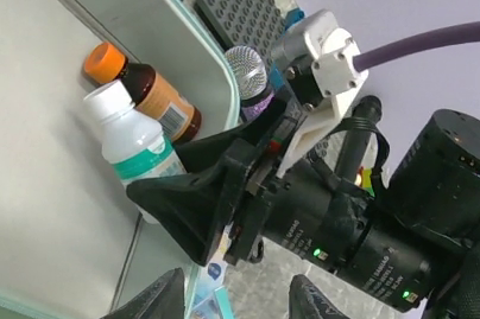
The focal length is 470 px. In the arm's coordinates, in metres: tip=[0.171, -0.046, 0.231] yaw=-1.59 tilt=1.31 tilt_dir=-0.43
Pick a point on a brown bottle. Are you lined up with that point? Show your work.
Brown bottle: pixel (157, 100)
Spot straight below the gripper: (5, 294)
Offset right in the picture ≈ 0.122 m
Offset up in the picture ≈ 0.165 m
Picture right, in the arm's axes = (cos(yaw), sin(yaw)) = (cos(-1.59), sin(-1.59)) = (-0.019, -1.000)
Picture up, in the arm's axes = (-sin(yaw), cos(yaw)) = (1.000, -0.019)
Move = offset right · picture right + offset up · picture up = 0.122 · (-0.019, -1.000) + 0.165 · (1.000, -0.019) = (0.163, -0.125) m
Goal = tip + move = (0.171, -0.046) + (0.163, -0.125) = (0.334, -0.171) m
Distance to move = √(0.163² + (-0.125)²) = 0.205 m
Lined up (within 0.02 m)? 0.205 ≥ 0.02, so no
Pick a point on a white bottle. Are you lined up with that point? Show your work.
White bottle: pixel (136, 147)
Spot straight below the gripper: (5, 294)
Offset right in the picture ≈ 0.089 m
Offset up in the picture ≈ 0.110 m
Picture right, in the arm's axes = (cos(yaw), sin(yaw)) = (cos(-1.59), sin(-1.59)) = (-0.019, -1.000)
Picture up, in the arm's axes = (-sin(yaw), cos(yaw)) = (1.000, -0.019)
Move = offset right · picture right + offset up · picture up = 0.089 · (-0.019, -1.000) + 0.110 · (1.000, -0.019) = (0.108, -0.091) m
Goal = tip + move = (0.171, -0.046) + (0.108, -0.091) = (0.279, -0.137) m
Distance to move = √(0.108² + (-0.091)²) = 0.141 m
Lined up (within 0.02 m)? 0.141 ≥ 0.02, so no
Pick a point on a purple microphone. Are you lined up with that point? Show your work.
Purple microphone: pixel (247, 65)
Spot straight below the gripper: (5, 294)
Offset right in the picture ≈ 0.248 m
Offset up in the picture ≈ 0.261 m
Picture right, in the arm's axes = (cos(yaw), sin(yaw)) = (cos(-1.59), sin(-1.59)) = (-0.019, -1.000)
Picture up, in the arm's axes = (-sin(yaw), cos(yaw)) = (1.000, -0.019)
Move = offset right · picture right + offset up · picture up = 0.248 · (-0.019, -1.000) + 0.261 · (1.000, -0.019) = (0.256, -0.253) m
Goal = tip + move = (0.171, -0.046) + (0.256, -0.253) = (0.427, -0.299) m
Distance to move = √(0.256² + (-0.253)²) = 0.360 m
Lined up (within 0.02 m)? 0.360 ≥ 0.02, so no
